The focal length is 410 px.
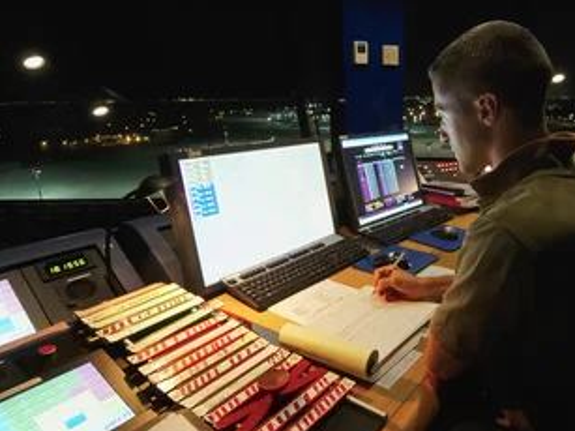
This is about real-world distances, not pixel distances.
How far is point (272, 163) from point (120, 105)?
3256 millimetres

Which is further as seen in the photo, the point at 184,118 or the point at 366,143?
the point at 184,118

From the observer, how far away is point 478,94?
0.99 m

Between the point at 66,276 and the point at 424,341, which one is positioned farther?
the point at 66,276

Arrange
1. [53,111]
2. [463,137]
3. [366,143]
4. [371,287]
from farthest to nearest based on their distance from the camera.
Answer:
1. [53,111]
2. [366,143]
3. [371,287]
4. [463,137]

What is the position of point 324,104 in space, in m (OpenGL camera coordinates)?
(0.25, 0.69, -2.50)

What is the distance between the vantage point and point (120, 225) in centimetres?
137

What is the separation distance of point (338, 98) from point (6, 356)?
6.32 feet

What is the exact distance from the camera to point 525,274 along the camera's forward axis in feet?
2.45

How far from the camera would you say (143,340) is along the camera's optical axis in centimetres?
96

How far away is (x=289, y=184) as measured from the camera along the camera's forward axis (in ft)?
4.92

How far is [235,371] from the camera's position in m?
0.89

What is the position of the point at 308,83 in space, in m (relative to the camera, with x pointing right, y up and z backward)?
(0.16, 0.90, -2.75)

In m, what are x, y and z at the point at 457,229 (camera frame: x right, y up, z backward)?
(0.77, -0.07, -1.75)

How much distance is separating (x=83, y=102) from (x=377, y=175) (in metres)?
3.79

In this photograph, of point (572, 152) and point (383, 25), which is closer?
point (572, 152)

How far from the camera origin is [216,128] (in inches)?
276

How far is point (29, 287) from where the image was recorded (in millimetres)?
1147

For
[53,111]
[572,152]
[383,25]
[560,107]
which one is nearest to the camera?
[572,152]

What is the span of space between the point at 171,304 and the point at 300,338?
1.08 ft

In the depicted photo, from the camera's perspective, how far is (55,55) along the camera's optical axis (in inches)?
374

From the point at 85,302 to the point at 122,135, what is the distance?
412 inches

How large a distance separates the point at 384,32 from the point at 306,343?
2.01 m
